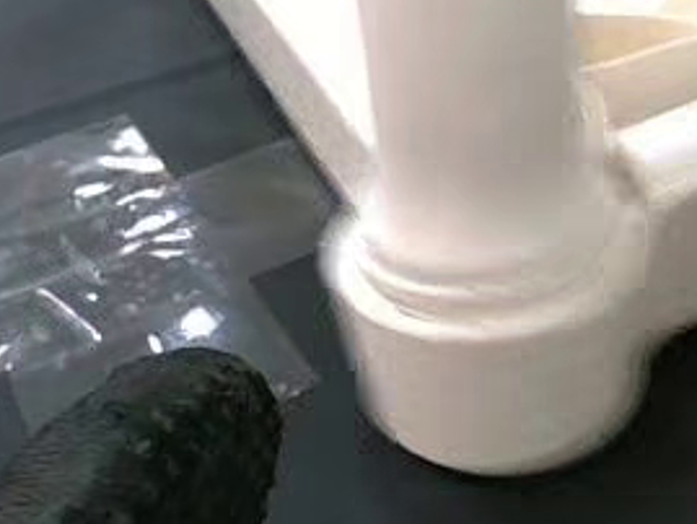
What's the camera depth reading for pixel (677, 320)? A rough figure will do. Answer in a sentence.
Answer: The depth is 8 in.
Pixel (421, 63) or pixel (423, 421), farther from camera? Answer in a sentence.
Answer: That would be pixel (423, 421).
Is it more than 37 in from the camera to pixel (102, 45)? Write 1 for yes and 0 for no.
Answer: 0
I'd like to know how much farther pixel (133, 3) is than pixel (641, 380) from where the camera is. A rough figure will do. Tell me briefly.
Answer: Around 9 in, I think.
How far away from the viewer does pixel (459, 520) sit? A rough figure will do. Tell me briefly.
Answer: About 7 in.
Report the point-to-point distance between pixel (423, 421) and pixel (677, 320). A rough figure will do. Answer in a sentence.
Answer: That's roughly 2 in.
